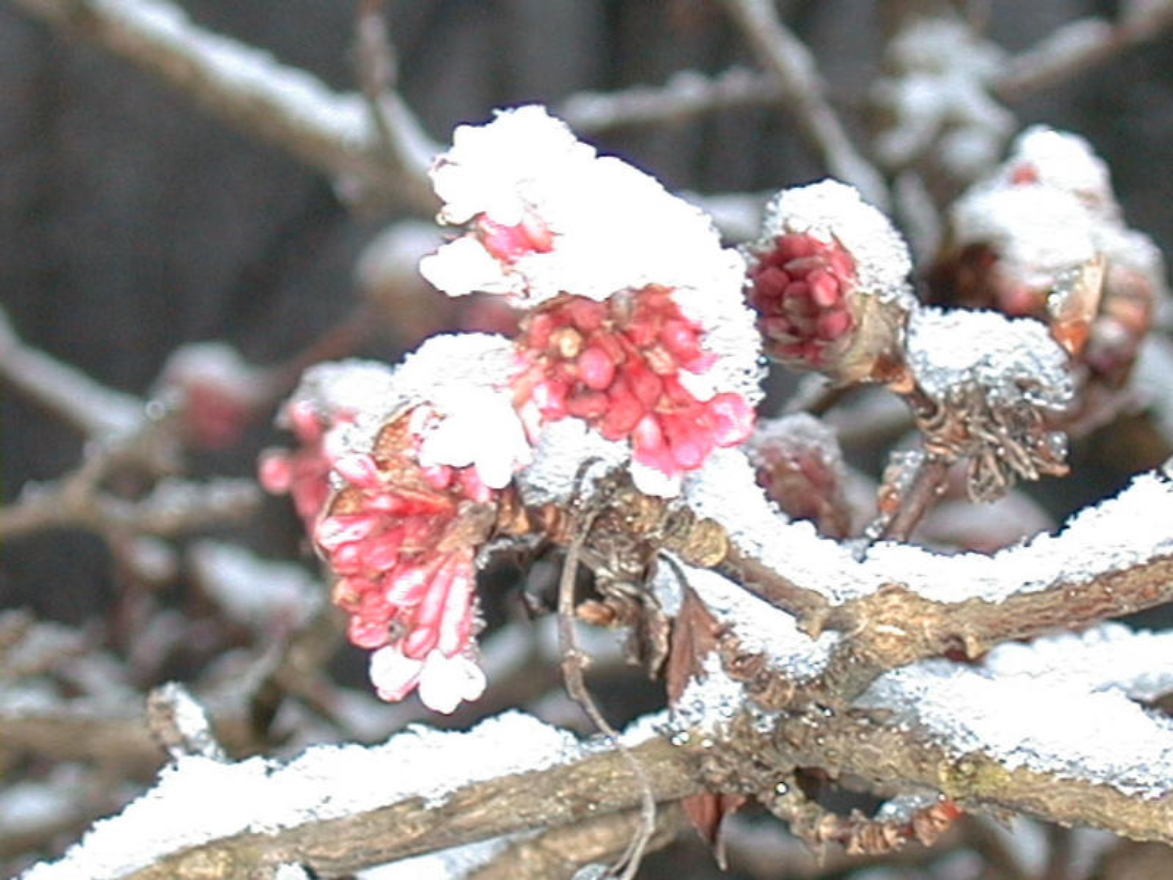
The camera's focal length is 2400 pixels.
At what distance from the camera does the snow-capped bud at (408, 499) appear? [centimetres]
22.1
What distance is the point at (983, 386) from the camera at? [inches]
10.0
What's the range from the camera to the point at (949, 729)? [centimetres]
23.1
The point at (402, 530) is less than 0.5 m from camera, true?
yes
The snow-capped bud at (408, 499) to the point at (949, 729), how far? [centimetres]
5.7
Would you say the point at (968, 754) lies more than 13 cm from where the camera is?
yes
